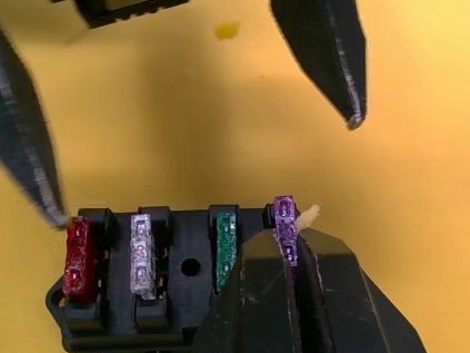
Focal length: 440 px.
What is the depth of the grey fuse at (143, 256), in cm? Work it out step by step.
Physical size ≈ 2.2 cm
Edge pixels: (143, 214), (143, 298)
Apparent size = 298 - 214 = 84 px
Distance = focal length × physical size / apparent size = 440 × 2.2 / 84 = 11.5 cm
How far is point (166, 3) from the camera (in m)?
0.134
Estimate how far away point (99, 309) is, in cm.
10.8
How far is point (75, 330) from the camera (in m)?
0.108
